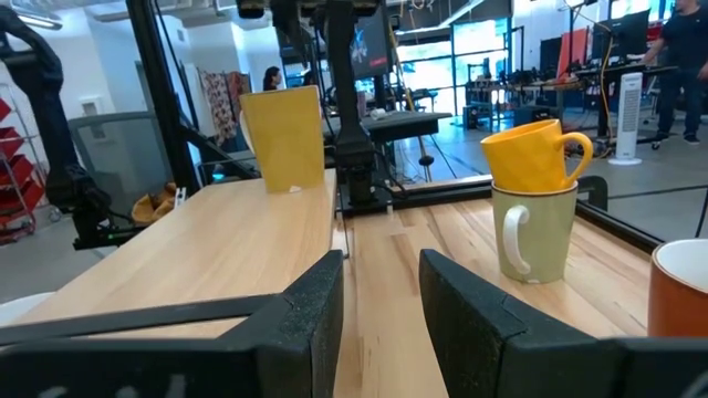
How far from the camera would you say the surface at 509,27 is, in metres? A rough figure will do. 4.94 m from the camera.
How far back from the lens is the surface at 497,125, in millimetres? 5076 mm from the camera.
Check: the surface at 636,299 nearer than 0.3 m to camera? no
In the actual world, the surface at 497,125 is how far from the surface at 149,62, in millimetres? Approximately 5086 mm.
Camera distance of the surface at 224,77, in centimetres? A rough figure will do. That's 448 cm.
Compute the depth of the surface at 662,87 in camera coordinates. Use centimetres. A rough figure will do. Roughly 377 cm.
